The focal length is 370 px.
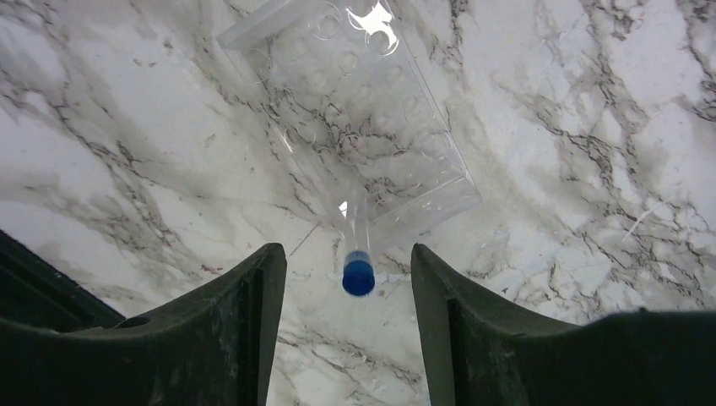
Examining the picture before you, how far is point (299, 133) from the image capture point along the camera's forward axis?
0.701 feet

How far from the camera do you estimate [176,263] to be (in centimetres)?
24.3

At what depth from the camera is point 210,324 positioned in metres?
0.077

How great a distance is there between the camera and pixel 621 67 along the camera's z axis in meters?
0.202

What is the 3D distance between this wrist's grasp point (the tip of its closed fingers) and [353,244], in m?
0.090

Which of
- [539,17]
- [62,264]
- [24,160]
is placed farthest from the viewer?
[62,264]

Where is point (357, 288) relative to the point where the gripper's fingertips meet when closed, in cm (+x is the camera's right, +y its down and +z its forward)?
(0.4, 1.5, -0.2)

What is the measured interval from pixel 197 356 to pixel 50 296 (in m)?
0.253

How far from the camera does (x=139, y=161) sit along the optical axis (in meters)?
0.219

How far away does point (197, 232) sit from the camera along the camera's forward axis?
23.6 cm

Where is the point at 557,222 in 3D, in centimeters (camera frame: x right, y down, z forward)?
(12.7, 1.1, 23.4)

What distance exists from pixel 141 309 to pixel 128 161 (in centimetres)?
10.8

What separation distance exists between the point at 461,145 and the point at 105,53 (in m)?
0.205

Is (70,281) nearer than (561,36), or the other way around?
(561,36)

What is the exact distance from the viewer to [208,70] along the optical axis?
20.2 cm

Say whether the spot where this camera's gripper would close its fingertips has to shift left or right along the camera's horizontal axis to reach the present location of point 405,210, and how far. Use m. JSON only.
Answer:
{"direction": "right", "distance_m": 0.034}

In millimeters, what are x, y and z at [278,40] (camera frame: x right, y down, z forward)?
(-44, -89, 196)

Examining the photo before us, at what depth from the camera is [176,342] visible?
0.063 meters

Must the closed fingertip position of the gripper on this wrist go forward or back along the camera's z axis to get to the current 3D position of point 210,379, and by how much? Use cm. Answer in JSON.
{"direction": "back", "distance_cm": 7.3}

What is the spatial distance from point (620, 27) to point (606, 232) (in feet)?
0.400

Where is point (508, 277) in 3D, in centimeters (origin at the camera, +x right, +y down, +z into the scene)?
(10.1, 4.9, 24.8)

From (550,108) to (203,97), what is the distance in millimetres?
199

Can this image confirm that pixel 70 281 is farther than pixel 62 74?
Yes

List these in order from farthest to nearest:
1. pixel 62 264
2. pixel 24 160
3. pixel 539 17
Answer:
1. pixel 62 264
2. pixel 24 160
3. pixel 539 17

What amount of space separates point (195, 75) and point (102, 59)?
2.01 inches

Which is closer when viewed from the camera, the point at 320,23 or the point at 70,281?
the point at 320,23

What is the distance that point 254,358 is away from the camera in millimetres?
106
